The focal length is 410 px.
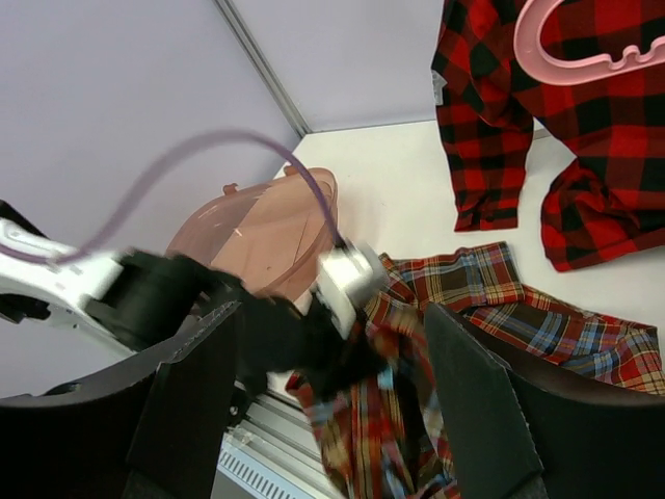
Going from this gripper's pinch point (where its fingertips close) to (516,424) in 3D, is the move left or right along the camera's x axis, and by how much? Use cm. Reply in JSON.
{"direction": "right", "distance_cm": 3.5}

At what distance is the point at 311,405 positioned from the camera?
507 mm

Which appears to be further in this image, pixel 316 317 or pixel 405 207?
pixel 405 207

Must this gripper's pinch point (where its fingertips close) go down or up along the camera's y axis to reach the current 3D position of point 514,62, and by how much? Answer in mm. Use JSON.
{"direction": "up", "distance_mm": 252}

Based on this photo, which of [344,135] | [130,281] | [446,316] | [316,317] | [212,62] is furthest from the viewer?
[344,135]

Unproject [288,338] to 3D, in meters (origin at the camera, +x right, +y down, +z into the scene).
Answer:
(-0.036, 0.062, 0.301)

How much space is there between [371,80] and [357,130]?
0.150 m

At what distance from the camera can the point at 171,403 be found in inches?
3.47

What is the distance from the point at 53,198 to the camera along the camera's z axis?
30.28 inches

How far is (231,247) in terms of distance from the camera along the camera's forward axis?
3.315 feet

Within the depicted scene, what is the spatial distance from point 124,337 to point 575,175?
68.9cm

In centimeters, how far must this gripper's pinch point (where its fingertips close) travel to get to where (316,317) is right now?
23.5

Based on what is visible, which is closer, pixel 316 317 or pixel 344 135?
pixel 316 317

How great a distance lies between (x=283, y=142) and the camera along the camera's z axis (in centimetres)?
121.5

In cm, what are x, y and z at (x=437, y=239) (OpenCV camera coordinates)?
(18.2, -2.6, 72.8)

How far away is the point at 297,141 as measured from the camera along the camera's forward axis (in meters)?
1.250

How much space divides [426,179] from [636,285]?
432mm

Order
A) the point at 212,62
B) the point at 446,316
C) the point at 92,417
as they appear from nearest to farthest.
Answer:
the point at 92,417 → the point at 446,316 → the point at 212,62

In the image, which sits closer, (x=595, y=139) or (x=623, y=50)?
(x=623, y=50)

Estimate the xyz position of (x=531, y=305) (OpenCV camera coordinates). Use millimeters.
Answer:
(276, 72, 572)

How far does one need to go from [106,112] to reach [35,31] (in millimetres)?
164

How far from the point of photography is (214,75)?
100.7 cm

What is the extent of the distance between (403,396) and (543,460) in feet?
1.466

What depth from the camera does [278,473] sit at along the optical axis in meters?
0.582

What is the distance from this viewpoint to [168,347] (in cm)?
10.1

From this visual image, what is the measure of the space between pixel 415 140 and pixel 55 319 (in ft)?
2.588

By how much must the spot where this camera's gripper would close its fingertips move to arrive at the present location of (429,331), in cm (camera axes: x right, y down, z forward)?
(3.5, 0.8, -0.5)
